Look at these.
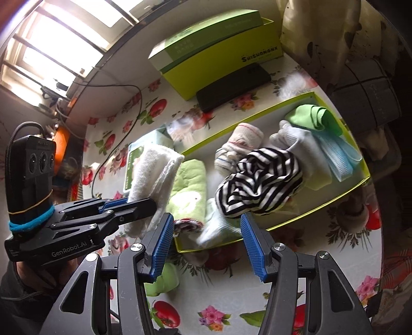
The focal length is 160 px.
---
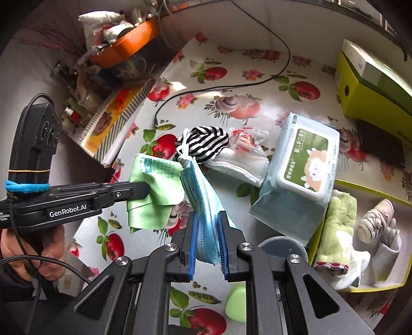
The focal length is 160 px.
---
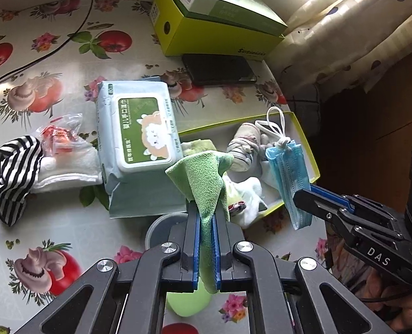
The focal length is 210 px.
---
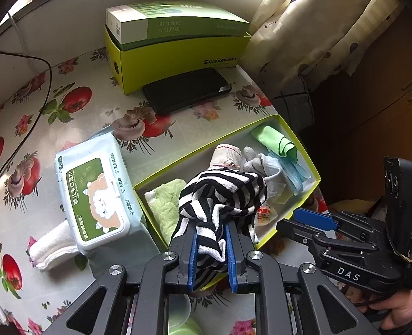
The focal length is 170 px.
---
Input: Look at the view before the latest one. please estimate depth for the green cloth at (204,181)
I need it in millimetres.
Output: 108 millimetres
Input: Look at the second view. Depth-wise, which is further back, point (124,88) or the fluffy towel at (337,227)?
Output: point (124,88)
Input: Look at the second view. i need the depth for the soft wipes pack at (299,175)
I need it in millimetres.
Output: 161 millimetres
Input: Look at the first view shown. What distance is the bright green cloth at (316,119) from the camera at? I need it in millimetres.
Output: 144 millimetres
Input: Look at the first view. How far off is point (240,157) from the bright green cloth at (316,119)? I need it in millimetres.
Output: 111 millimetres
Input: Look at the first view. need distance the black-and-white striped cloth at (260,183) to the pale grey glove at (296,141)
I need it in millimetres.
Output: 62 millimetres
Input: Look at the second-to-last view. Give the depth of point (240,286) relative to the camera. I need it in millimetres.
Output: 69 millimetres
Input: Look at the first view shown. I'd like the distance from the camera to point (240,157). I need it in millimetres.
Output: 201 millimetres
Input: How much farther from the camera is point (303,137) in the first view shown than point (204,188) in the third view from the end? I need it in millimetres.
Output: 24 millimetres
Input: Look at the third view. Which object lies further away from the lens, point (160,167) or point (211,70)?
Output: point (211,70)
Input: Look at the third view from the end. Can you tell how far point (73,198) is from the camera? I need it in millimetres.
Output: 85 millimetres
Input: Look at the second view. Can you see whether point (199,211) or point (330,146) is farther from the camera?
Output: point (330,146)
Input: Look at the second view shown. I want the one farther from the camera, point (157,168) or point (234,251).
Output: point (157,168)
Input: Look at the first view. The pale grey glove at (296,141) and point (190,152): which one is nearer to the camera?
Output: the pale grey glove at (296,141)
